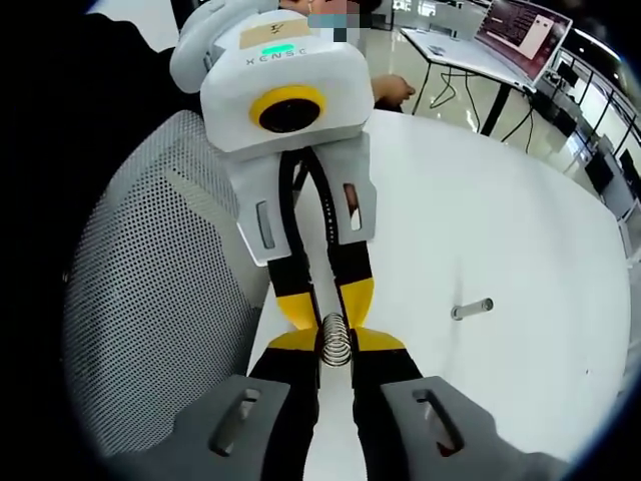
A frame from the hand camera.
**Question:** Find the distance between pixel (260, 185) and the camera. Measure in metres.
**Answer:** 0.109 metres.

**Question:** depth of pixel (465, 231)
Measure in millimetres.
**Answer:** I'd say 229 millimetres.

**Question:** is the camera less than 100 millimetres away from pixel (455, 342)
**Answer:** No.

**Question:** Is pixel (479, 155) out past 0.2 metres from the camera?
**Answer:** Yes.

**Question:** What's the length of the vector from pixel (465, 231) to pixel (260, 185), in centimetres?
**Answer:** Estimated: 24.2 centimetres.

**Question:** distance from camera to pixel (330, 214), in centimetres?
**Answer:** Roughly 11.8 centimetres from the viewpoint.

